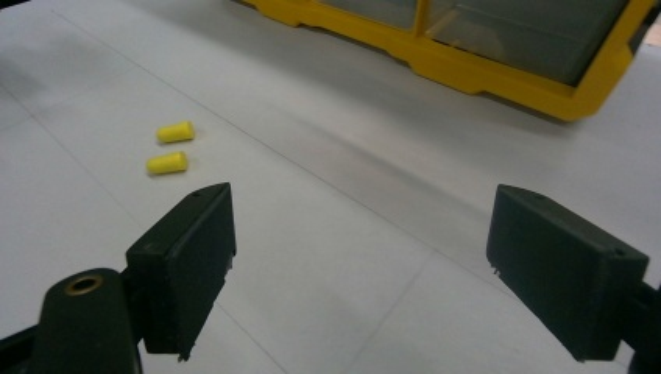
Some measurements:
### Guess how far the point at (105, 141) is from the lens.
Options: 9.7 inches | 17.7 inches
9.7 inches

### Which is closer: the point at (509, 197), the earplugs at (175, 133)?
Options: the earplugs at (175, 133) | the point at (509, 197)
the point at (509, 197)

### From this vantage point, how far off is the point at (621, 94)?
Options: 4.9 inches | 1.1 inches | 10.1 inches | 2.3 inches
10.1 inches

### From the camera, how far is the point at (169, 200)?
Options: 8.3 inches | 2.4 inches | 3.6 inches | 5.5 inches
8.3 inches

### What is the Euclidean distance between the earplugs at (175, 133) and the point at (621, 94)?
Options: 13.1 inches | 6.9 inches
13.1 inches

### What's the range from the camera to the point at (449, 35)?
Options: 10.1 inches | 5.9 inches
10.1 inches

